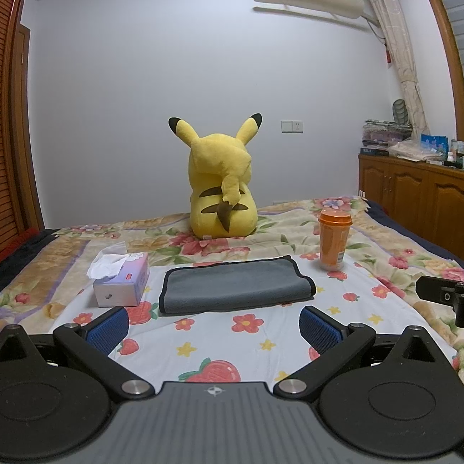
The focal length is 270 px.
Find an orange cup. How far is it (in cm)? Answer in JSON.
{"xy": [335, 223], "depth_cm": 54.7}
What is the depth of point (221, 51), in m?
1.500
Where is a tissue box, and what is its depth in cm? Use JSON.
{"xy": [123, 289], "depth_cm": 49.1}
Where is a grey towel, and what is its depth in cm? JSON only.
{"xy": [236, 286], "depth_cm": 53.1}
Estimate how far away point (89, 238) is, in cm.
92.3
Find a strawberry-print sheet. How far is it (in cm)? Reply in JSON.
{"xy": [250, 345], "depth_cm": 38.7}
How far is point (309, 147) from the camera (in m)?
1.807
